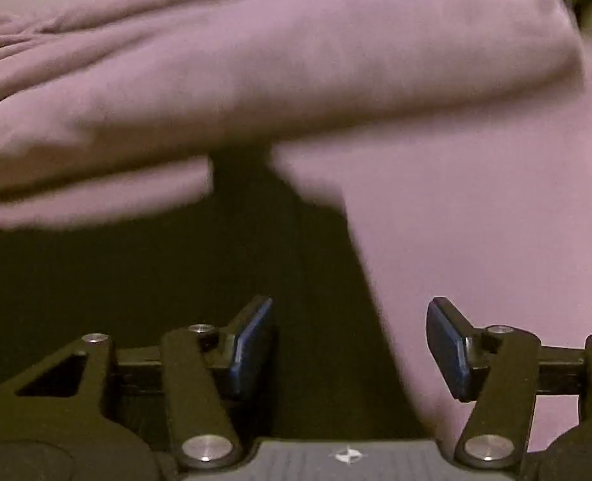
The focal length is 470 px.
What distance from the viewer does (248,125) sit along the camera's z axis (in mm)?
403

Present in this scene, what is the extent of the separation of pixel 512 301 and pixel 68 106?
398 millimetres

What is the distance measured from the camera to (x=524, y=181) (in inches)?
11.66

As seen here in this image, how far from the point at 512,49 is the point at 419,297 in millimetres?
295

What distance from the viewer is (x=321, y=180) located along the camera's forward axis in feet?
1.129

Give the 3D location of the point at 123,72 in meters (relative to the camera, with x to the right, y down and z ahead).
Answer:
(-0.165, -0.152, 0.407)

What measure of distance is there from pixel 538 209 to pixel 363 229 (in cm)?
11.0

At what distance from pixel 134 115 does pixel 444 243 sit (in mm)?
283

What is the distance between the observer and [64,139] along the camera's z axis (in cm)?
39.6

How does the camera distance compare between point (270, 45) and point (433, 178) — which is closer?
point (433, 178)

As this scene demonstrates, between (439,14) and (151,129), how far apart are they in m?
0.280

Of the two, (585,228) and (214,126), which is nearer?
(585,228)

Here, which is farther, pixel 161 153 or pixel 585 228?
pixel 161 153

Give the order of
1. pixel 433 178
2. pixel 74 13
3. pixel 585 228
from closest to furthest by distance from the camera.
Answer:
pixel 585 228 → pixel 433 178 → pixel 74 13

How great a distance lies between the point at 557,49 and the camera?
401mm

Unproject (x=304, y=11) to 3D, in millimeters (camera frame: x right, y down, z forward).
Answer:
(5, -210, 405)

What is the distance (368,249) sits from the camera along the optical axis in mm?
266

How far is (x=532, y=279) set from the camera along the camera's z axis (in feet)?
0.724

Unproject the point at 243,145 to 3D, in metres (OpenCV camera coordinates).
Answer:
(-0.047, -0.084, 0.419)

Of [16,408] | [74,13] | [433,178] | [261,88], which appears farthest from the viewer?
[74,13]

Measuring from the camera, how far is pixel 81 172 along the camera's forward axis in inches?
16.48

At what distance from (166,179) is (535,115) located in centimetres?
33.2

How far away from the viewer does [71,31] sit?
1.992 ft
